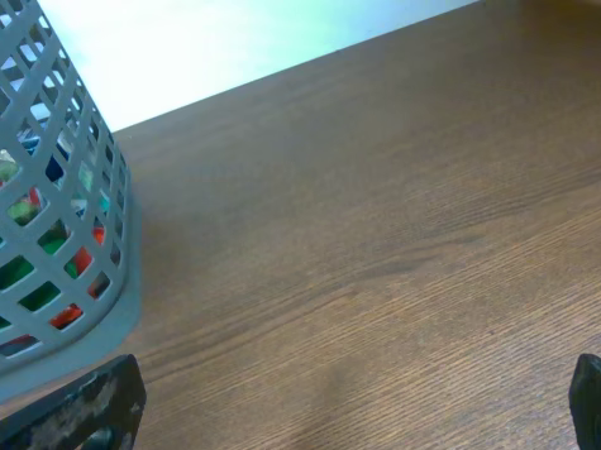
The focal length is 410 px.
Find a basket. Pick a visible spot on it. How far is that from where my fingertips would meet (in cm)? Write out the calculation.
Where the fingertips would meet: at (359, 376), depth ≈ 9.5 cm
Basket: at (48, 216), depth ≈ 22.3 cm
Forward = object depth − fingertip depth = 22.3 − 9.5 = 12.8 cm
Right of the fingertips ≈ -17.1 cm
Down from the fingertips ≈ -4.0 cm
Total distance = √(forward² + right² + down²) = √(12.8² + (-17.1)² + (-4.0)²) = 21.7 cm
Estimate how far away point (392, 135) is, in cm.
41.6
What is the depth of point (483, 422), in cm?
21.1
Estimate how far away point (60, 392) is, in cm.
7.0
